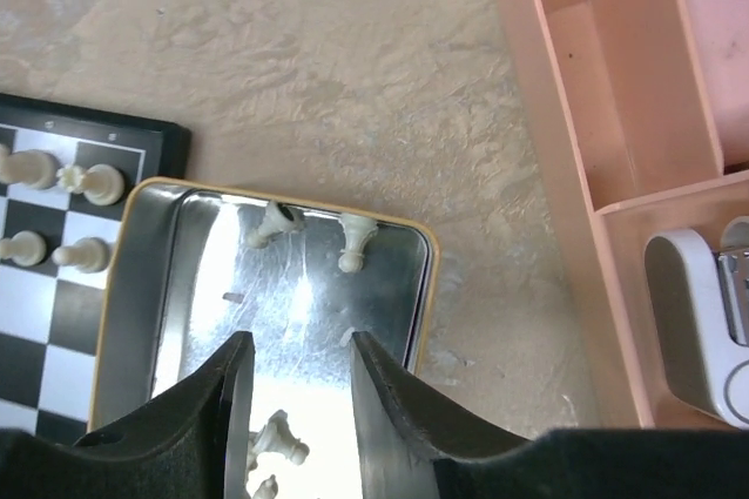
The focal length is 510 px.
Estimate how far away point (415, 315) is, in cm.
21.6
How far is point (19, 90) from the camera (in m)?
0.248
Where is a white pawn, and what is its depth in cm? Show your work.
Location: (360, 231)
Opposite edges: (357, 270), (358, 215)
Apparent span = sqrt((358 - 357)**2 + (270 - 215)**2) = 55 px
True span ~ 2.4 cm
Depth = focal length * true span / apparent span = 510 * 2.4 / 55 = 22.3 cm
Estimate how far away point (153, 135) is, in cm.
22.0
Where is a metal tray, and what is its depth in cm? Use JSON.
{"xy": [198, 288], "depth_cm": 23.6}
